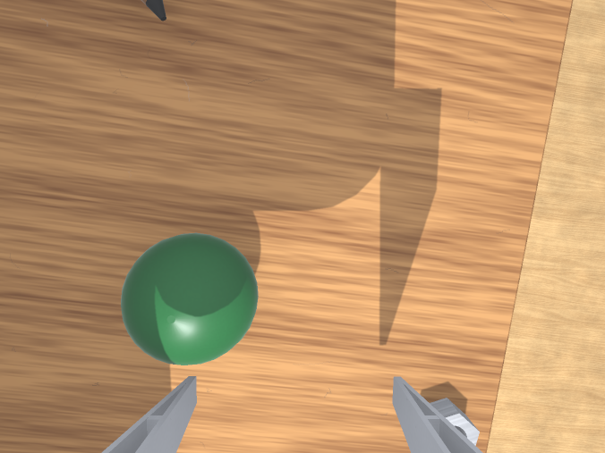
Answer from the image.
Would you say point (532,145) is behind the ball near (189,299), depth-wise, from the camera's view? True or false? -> True.
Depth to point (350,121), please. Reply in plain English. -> The camera depth at point (350,121) is 0.123m.
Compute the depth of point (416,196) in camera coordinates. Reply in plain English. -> Seen from the camera, point (416,196) lies at a depth of 0.126m.
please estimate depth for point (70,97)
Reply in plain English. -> Looking through the camera, point (70,97) is about 0.119m away.
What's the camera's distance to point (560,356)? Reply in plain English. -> The estimated depth of point (560,356) from the camera is 0.816m.
